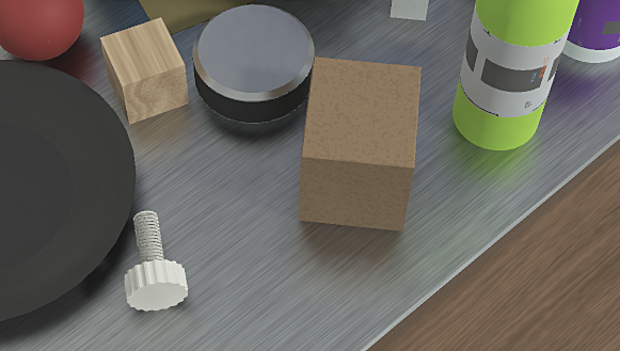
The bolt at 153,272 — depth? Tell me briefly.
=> It's 0.724 meters away.
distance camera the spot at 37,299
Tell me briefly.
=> About 0.732 meters.
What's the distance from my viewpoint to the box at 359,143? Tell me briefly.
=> Estimated at 0.727 meters.
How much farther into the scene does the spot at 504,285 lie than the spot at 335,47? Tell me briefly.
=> It's 0.961 meters deeper.
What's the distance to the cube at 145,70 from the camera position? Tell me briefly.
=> Around 0.795 meters.
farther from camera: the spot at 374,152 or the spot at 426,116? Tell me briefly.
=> I think the spot at 426,116.
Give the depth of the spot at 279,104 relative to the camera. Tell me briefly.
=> Approximately 0.811 meters.
